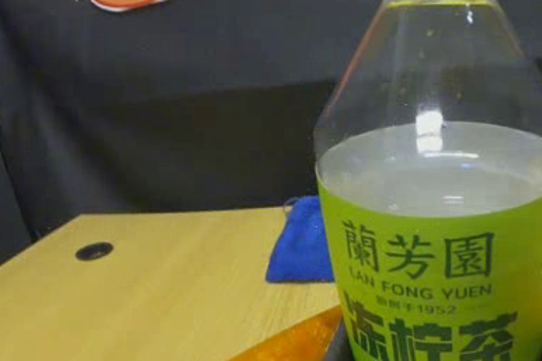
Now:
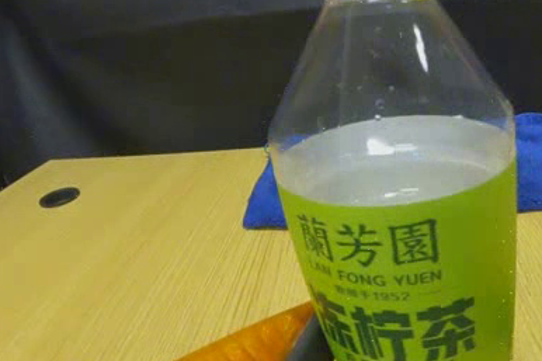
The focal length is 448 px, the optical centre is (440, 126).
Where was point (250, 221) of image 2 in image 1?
[272, 275]
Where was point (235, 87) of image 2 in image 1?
[254, 151]
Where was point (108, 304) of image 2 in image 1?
[149, 348]
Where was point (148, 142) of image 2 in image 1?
[174, 200]
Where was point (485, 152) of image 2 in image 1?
moved
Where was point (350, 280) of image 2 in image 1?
moved
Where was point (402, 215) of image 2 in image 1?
moved
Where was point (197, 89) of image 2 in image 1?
[218, 152]
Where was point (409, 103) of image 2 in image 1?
moved
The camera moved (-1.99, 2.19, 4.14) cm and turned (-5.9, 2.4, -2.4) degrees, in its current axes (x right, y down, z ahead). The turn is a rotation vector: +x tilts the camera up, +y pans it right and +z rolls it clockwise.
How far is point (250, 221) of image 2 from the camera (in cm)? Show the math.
In image 1: (272, 275)
Lens distortion: too large to triangulate
Depth ≈ 32.0 cm
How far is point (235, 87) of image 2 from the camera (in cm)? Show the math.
In image 1: (254, 151)
Lens distortion: too large to triangulate
Depth ≈ 48.9 cm
